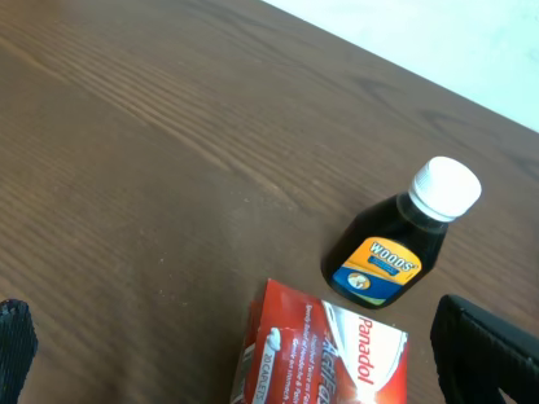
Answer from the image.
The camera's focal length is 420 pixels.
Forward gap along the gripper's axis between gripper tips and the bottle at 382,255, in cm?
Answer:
Around 13.0 cm
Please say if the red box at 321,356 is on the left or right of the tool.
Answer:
Right
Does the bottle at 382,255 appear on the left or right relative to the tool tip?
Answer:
Right
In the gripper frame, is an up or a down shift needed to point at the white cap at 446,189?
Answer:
Down
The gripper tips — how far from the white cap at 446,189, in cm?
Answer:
Around 16.6 cm
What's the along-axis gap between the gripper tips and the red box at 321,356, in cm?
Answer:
Around 8.0 cm
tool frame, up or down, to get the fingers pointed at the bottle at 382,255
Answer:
Down
